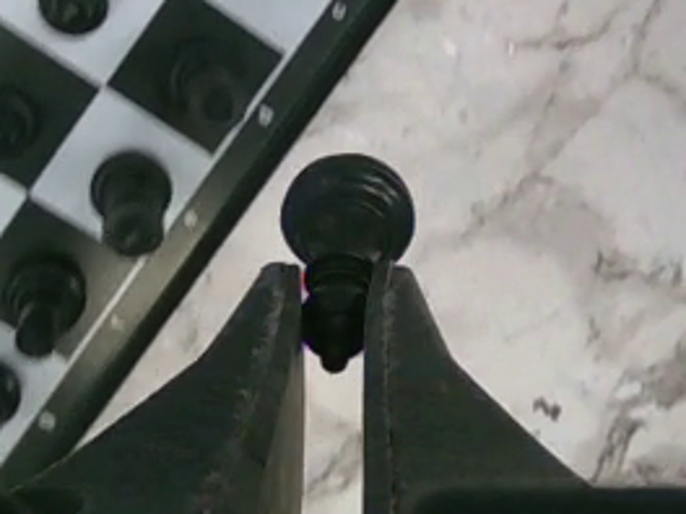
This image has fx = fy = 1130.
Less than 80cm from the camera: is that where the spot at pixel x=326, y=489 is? Yes
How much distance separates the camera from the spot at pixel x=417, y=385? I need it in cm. 10.2cm
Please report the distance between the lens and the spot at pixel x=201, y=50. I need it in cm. 26.7cm
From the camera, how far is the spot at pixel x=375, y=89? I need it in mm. 299mm
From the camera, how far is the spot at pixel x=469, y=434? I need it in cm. 9.0cm
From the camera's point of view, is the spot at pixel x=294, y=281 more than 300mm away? No
